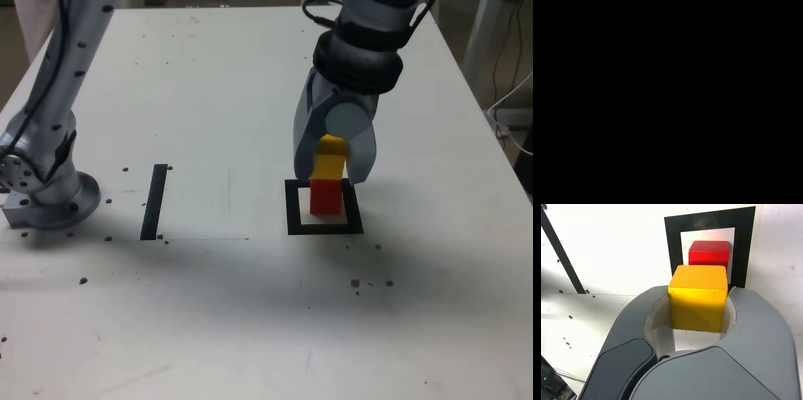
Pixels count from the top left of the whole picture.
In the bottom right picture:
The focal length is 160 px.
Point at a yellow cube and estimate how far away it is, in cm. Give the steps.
Pixel: (698, 298)
Opposite edges: (670, 298), (726, 298)
Apparent size = 726 - 670 = 56 px
Physical size ≈ 3.6 cm
Depth = focal length · physical size / apparent size = 160 · 3.6 / 56 = 10.3 cm
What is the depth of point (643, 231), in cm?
20.1
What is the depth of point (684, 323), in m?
0.117
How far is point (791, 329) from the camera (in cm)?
22.6
